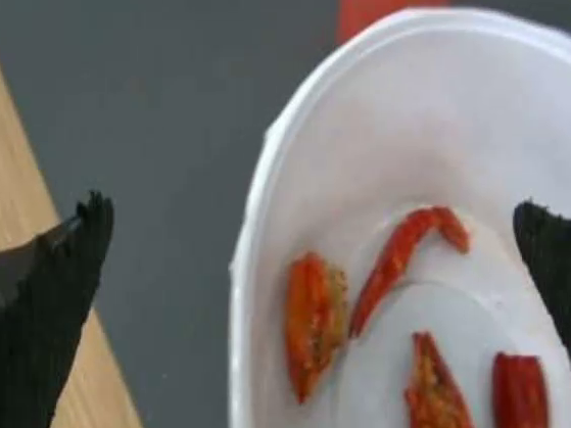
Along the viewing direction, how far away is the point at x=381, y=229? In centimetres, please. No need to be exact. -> 28 centimeters
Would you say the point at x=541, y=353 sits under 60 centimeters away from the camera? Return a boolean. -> true
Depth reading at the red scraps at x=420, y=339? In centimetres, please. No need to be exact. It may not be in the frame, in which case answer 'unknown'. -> 26 centimeters
